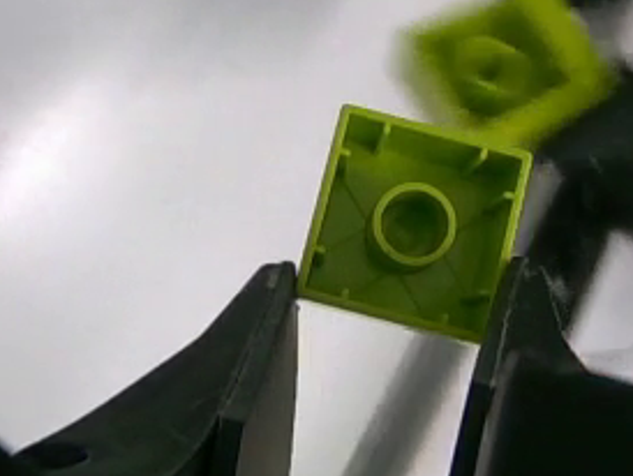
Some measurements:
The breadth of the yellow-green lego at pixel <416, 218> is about three centimetres.
